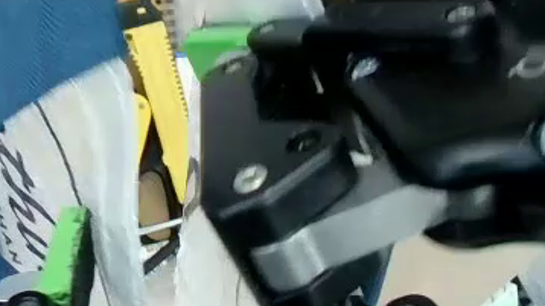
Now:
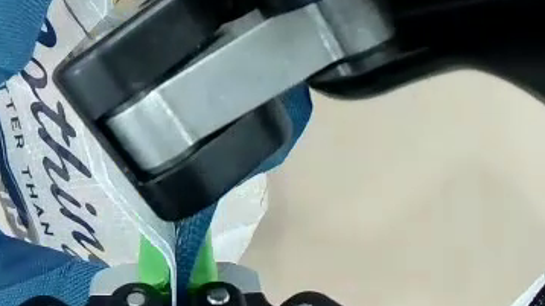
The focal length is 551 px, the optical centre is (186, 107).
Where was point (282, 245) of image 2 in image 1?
hidden
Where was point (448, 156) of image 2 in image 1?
hidden
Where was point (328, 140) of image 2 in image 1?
hidden
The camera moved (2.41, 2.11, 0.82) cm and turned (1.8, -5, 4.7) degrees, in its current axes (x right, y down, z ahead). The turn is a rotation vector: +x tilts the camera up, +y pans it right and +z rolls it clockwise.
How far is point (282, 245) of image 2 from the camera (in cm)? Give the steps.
In image 1: hidden, so can't triangulate
Depth by eye ≈ 42.2 cm
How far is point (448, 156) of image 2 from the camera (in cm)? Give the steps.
In image 1: hidden, so can't triangulate
Depth by eye ≈ 45.4 cm
